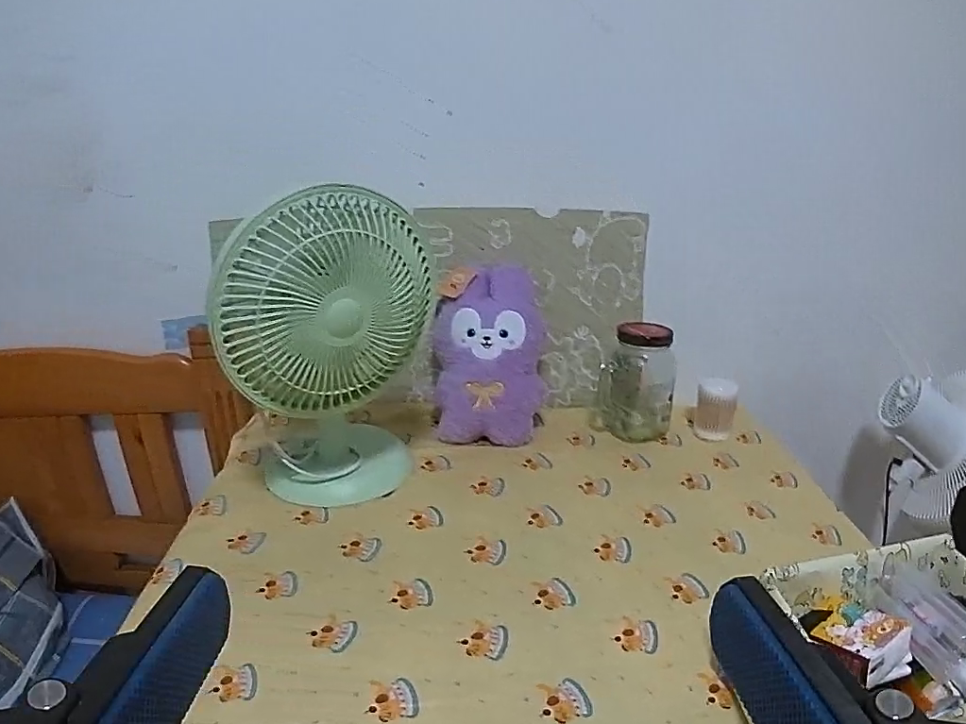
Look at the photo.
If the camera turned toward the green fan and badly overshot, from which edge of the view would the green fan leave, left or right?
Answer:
right
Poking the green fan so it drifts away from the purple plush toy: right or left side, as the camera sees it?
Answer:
right
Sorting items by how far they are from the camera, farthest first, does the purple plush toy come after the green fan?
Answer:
no
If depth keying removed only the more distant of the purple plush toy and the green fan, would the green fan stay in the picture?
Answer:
yes
